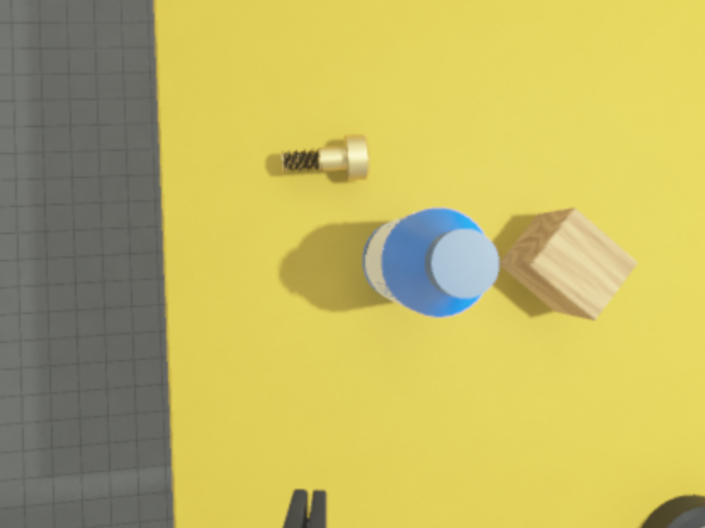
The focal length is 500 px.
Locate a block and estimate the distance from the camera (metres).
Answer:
(568, 264), 0.312 metres

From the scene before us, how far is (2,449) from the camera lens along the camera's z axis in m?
1.10

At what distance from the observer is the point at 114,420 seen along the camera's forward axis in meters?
1.13

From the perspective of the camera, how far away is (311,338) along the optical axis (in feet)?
1.14

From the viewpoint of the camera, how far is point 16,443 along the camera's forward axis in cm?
110.8

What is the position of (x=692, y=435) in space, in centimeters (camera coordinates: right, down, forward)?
(24.9, 12.3, 37.8)

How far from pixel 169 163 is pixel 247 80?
0.255 ft

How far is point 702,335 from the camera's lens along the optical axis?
0.38m

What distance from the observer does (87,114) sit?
1105 mm

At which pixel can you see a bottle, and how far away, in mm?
(444, 262), 217 mm

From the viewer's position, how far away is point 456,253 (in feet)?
0.71

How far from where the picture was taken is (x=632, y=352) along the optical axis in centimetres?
37.1

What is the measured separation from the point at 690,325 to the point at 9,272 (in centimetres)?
122.6

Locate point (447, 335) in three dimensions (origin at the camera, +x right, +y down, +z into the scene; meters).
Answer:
(0.067, 0.048, 0.357)

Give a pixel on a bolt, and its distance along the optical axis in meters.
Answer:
(333, 158), 0.323 meters
